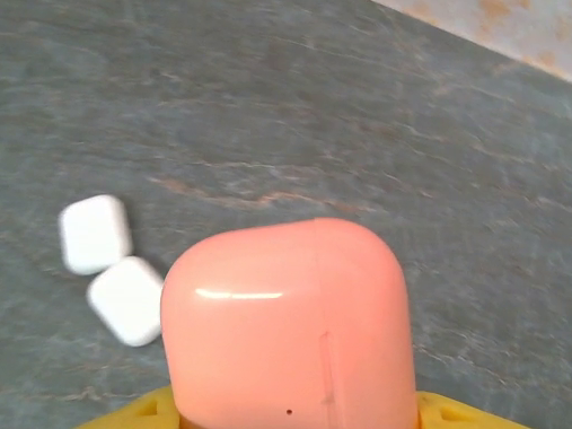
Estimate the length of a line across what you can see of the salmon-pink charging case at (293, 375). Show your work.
Real span ≈ 4.1 cm
Opposite edges: (173, 387), (411, 365)
Span in pixels = sqrt((411 - 173)^2 + (387 - 365)^2) = 239 px
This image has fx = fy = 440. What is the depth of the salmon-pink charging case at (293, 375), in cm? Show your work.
Depth = focal length * real span / span in pixels = 440 * 4.1 / 239 = 7.5 cm
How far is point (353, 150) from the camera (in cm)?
37.3
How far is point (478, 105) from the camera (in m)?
0.40
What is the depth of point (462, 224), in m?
0.34
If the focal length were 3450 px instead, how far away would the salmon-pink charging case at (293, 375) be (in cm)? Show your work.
Depth = focal length * real span / span in pixels = 3450 * 4.1 / 239 = 59.2 cm
